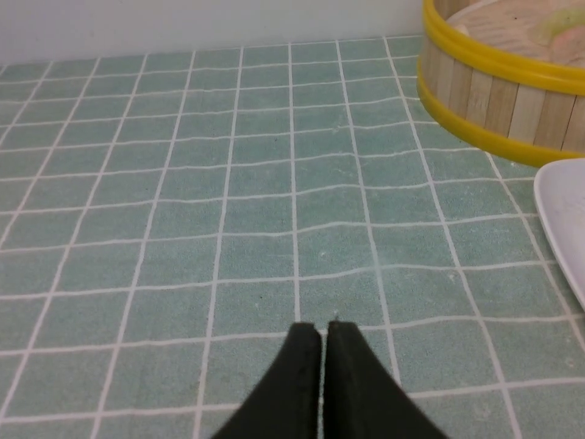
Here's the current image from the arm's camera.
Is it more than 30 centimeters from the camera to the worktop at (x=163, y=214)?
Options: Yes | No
Yes
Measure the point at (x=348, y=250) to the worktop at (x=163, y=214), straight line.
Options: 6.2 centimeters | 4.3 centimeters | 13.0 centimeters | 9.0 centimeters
13.0 centimeters
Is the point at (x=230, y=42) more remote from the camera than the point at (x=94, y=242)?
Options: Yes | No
Yes
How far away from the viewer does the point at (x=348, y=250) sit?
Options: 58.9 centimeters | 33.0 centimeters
33.0 centimeters
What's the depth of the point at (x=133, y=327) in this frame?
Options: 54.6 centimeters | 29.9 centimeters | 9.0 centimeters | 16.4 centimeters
29.9 centimeters
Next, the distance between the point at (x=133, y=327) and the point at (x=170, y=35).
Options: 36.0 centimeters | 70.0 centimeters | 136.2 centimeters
36.0 centimeters
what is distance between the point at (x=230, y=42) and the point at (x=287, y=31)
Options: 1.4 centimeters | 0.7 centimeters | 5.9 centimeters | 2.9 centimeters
5.9 centimeters
